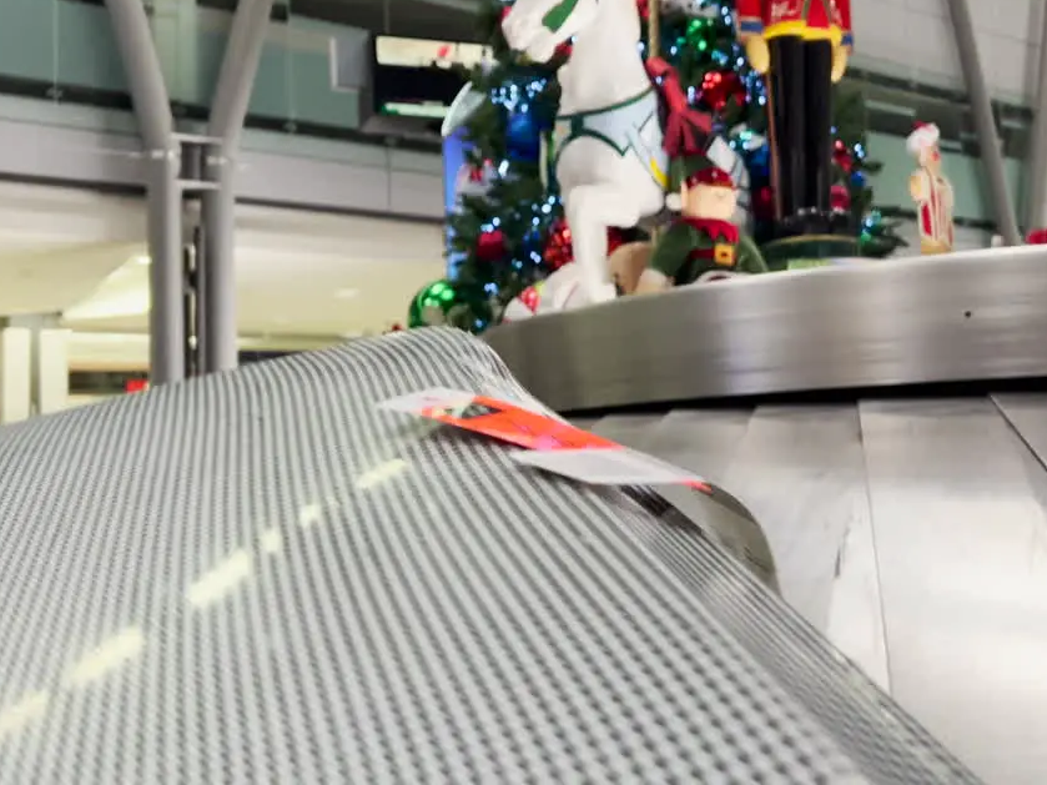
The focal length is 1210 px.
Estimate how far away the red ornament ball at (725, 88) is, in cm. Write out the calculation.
Opposite edges: (698, 91), (747, 91)
True size ≈ 22.0 cm
Size in the image = 747 - 698 = 49 px
Distance from the camera = focal length * true size / size in the image = 1210 * 22.0 / 49 = 543.3 cm
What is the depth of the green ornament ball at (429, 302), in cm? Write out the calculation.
Opposite edges: (439, 278), (438, 325)
True size ≈ 24.1 cm
Size in the image = sqrt((439 - 438)^2 + (325 - 278)^2) = 47 px
Distance from the camera = focal length * true size / size in the image = 1210 * 24.1 / 47 = 620.4 cm
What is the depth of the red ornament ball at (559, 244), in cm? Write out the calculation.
Opposite edges: (556, 220), (561, 266)
True size ≈ 20.3 cm
Size in the image = sqrt((561 - 556)^2 + (266 - 220)^2) = 46 px
Distance from the camera = focal length * true size / size in the image = 1210 * 20.3 / 46 = 534.0 cm
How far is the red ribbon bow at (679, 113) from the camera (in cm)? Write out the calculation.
Opposite edges: (656, 56), (678, 157)
True size ≈ 39.2 cm
Size in the image = sqrt((678 - 656)^2 + (157 - 56)^2) = 103 px
Distance from the camera = focal length * true size / size in the image = 1210 * 39.2 / 103 = 460.5 cm
